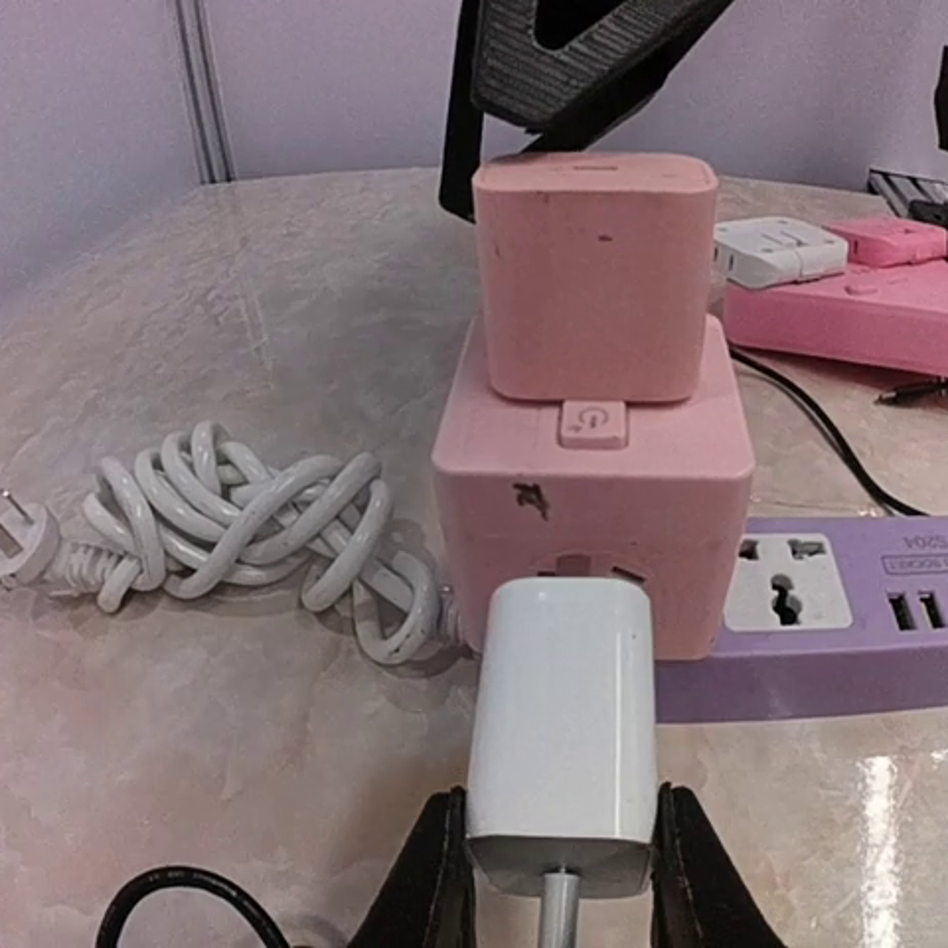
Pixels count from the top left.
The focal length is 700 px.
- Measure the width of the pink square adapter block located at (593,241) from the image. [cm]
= 3.9
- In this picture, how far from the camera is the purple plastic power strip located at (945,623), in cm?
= 15.9
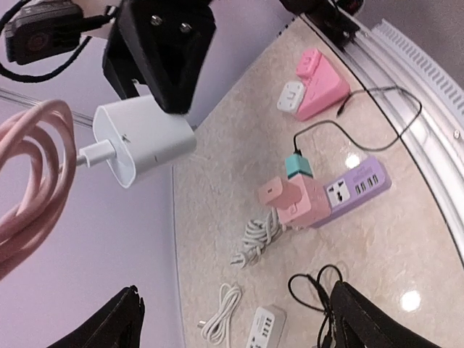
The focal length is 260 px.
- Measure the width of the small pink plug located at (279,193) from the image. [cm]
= 5.2
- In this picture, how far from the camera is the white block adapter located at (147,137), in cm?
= 12.3
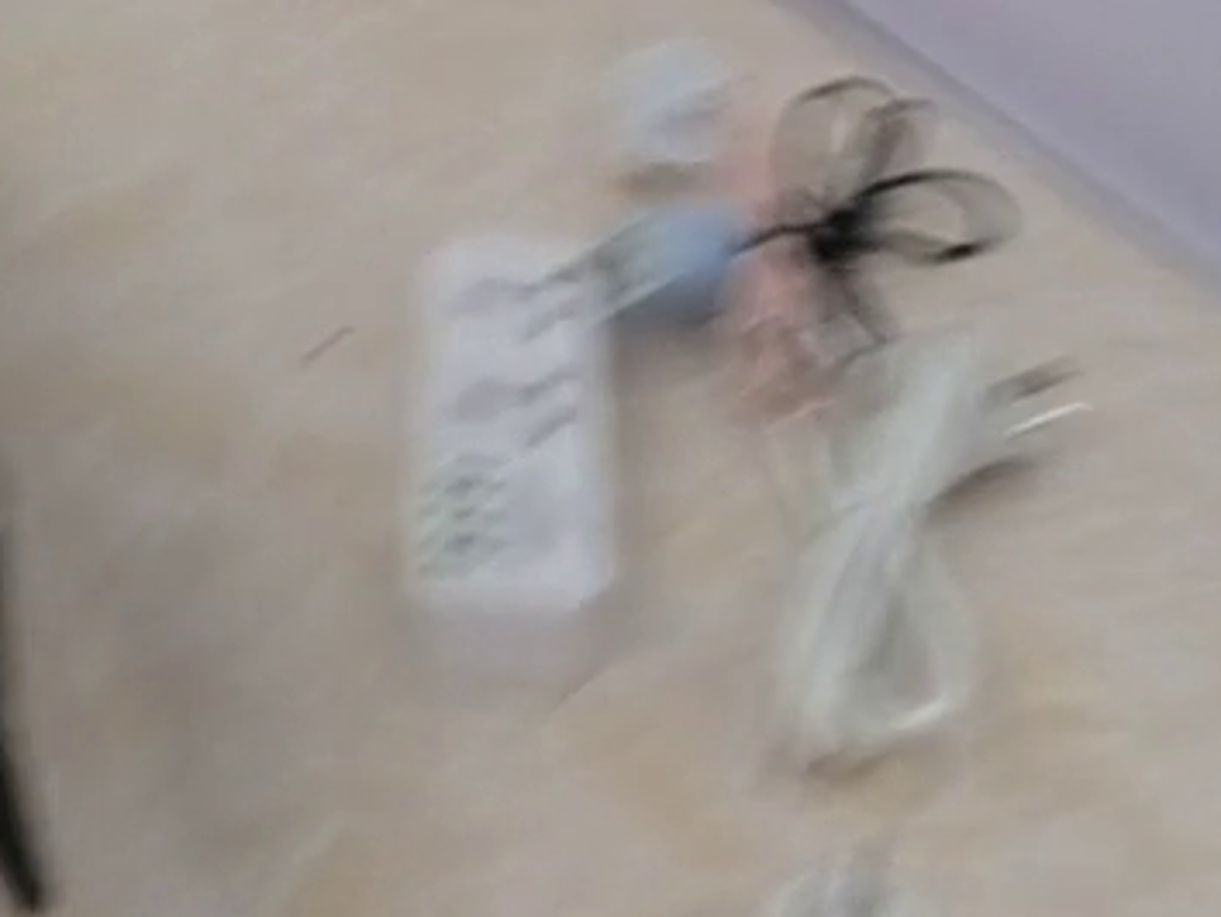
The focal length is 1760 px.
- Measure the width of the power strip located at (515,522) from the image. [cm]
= 5.2
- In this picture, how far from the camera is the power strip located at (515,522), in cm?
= 44.7
